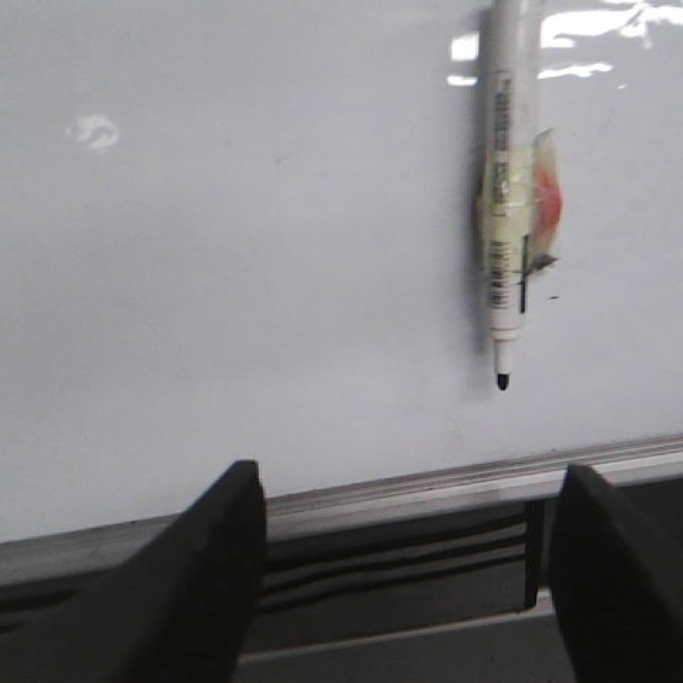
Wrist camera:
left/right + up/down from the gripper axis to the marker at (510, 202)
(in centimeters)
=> It's 3.4cm to the right and 2.6cm up.
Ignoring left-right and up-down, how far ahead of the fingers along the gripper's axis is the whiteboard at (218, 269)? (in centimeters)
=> Close to 14.7cm.
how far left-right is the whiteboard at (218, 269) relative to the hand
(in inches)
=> That's 2.6in to the left.
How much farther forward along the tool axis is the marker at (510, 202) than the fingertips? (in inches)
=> 4.9in in the pointing direction.
